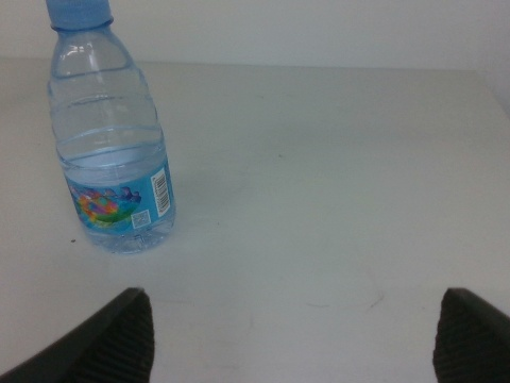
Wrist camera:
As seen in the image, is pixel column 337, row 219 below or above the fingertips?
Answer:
above
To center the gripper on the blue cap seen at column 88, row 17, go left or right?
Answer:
left
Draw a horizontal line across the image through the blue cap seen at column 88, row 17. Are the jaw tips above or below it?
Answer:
below
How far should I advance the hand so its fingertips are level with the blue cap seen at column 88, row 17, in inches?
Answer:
6.4
